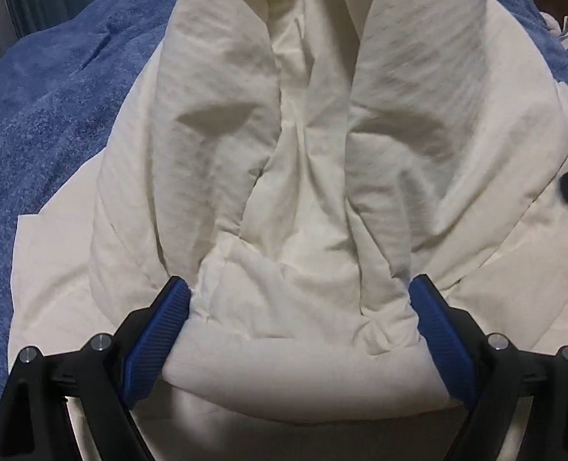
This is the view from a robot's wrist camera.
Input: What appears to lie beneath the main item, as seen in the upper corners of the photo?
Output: The main item appears to lie on a blue, textured fabric surface.
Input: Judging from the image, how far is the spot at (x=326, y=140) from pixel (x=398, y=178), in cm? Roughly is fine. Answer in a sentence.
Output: The direct distance between the spot at (x=326, y=140) and pixel (x=398, y=178) works out to 4 centimeters.
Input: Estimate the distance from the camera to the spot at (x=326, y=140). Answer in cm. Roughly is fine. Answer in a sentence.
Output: The depth at the spot at (x=326, y=140) is 12 centimeters.
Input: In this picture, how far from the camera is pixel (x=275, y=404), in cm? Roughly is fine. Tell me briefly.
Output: Along the camera's viewing axis, pixel (x=275, y=404) is 9 centimeters out.
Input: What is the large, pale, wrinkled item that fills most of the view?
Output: It is a piece of cream-coloured fabric with many folds.
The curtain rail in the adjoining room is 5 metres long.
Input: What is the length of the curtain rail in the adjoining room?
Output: The curtain rail in the adjoining room is 5 metres long.
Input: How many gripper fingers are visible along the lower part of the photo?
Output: Two gripper fingers
